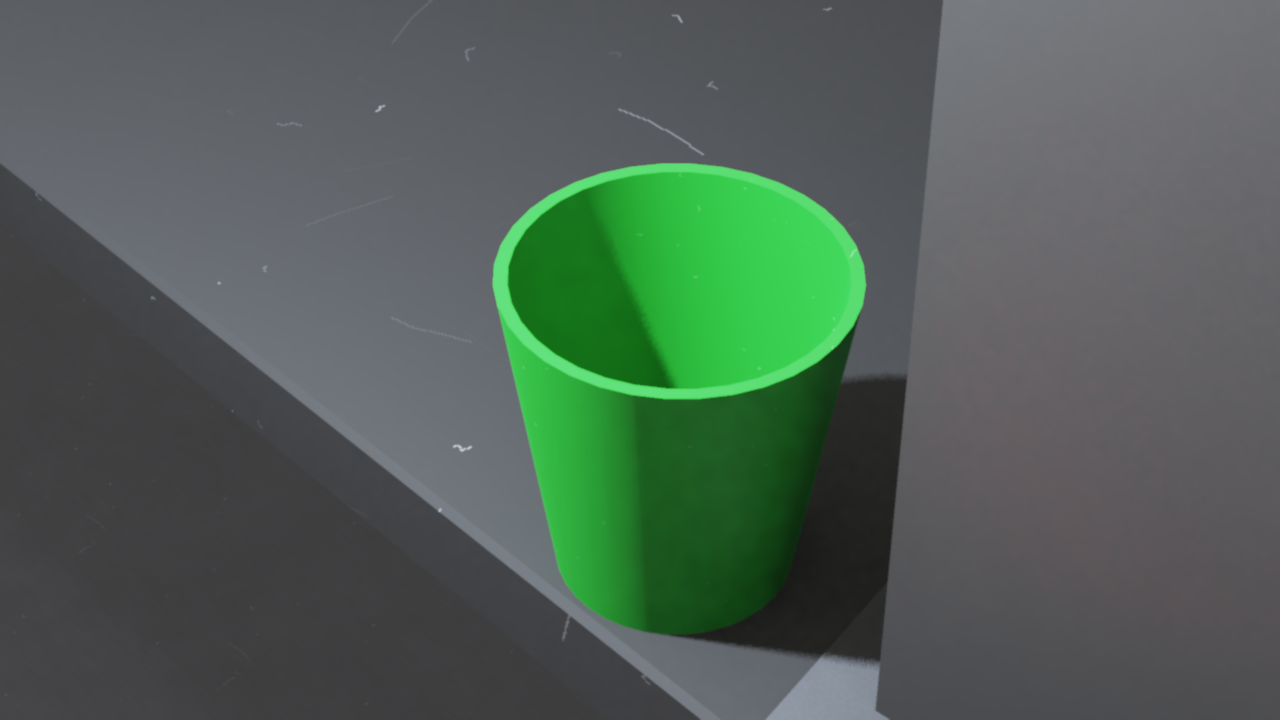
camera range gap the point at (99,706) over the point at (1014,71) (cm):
135.2
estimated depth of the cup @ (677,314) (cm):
60.8
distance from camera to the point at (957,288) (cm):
48.8
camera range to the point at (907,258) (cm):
69.8
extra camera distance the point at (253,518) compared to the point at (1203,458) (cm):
147.6
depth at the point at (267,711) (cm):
179.9
